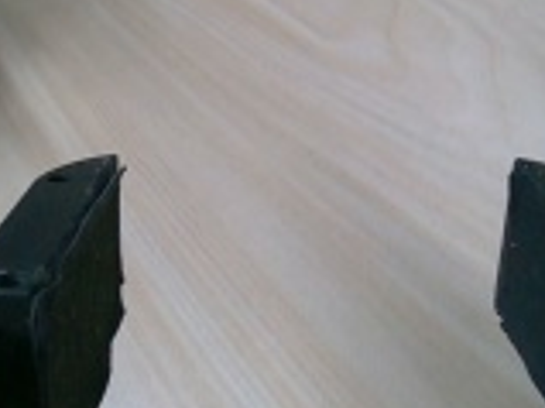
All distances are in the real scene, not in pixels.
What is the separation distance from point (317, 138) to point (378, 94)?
0.074 feet

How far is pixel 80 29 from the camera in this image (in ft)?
1.00

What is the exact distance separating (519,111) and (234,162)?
84 millimetres

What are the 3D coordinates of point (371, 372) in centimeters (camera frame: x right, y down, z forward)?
(2.3, 3.9, 17.8)

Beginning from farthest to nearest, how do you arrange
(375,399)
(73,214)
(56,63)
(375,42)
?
1. (56,63)
2. (375,42)
3. (375,399)
4. (73,214)

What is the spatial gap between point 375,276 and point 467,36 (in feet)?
0.26

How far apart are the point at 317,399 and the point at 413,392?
0.02 metres

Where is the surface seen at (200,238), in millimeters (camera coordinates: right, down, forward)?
(-21, 10, 220)

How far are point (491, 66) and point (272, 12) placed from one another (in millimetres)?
85

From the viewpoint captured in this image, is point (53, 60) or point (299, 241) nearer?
point (299, 241)

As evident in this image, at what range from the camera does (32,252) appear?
2.95 inches

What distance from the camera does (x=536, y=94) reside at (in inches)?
7.82

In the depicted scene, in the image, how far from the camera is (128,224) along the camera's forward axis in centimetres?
23.6

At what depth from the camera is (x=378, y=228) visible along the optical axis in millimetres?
198

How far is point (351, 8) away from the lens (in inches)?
9.61

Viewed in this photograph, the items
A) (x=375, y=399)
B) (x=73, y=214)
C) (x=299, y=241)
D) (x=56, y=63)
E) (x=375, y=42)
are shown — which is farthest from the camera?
(x=56, y=63)

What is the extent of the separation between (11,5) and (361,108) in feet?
0.67

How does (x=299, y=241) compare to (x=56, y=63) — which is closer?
(x=299, y=241)

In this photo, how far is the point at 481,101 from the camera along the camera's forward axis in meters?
0.20

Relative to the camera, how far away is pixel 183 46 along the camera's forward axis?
0.890ft

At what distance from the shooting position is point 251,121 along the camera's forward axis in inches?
9.31

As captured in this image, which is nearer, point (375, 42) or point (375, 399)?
point (375, 399)

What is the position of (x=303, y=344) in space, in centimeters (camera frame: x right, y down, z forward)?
(0.7, 3.5, 18.9)
